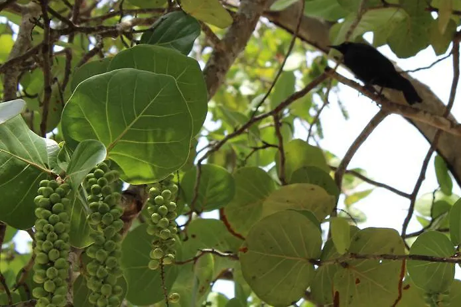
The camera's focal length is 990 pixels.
depth check: the thin twig located at (357,144) vs the unripe berry bunch located at (162,221), which is farther
A: the unripe berry bunch B: the thin twig
B
distance from camera to the black bird?
A: 3.4 ft B: 7.2 ft C: 15.4 ft
B
does the camera sit more than 7.4 ft from the round sea grape leaf located at (132,121)
A: Yes B: No
B
Estimate depth: the surface at (168,160).
A: 2.3 ft B: 4.5 ft C: 1.1 ft
B
Give me the range from the camera to the surface at (162,97).
A: 2.7 ft B: 4.4 ft C: 7.1 ft D: 11.6 ft
B
